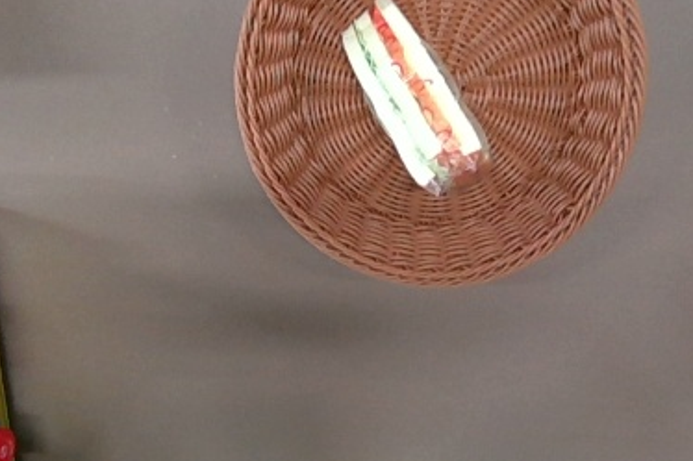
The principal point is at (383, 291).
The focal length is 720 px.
Query: Camera-frame coordinates of the sandwich (x right, y down, z forward), in mm?
Result: (21, -127, 476)
